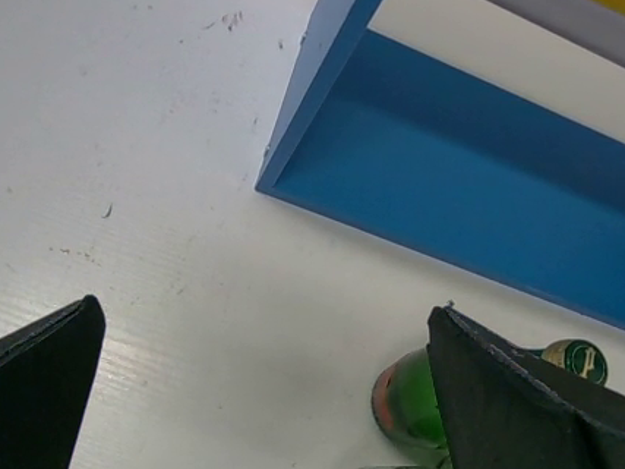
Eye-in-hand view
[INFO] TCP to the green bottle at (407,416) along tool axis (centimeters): 7.3
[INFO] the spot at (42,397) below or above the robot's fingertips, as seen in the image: below
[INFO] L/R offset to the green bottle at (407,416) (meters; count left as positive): -0.084
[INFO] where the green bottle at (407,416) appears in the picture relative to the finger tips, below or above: below
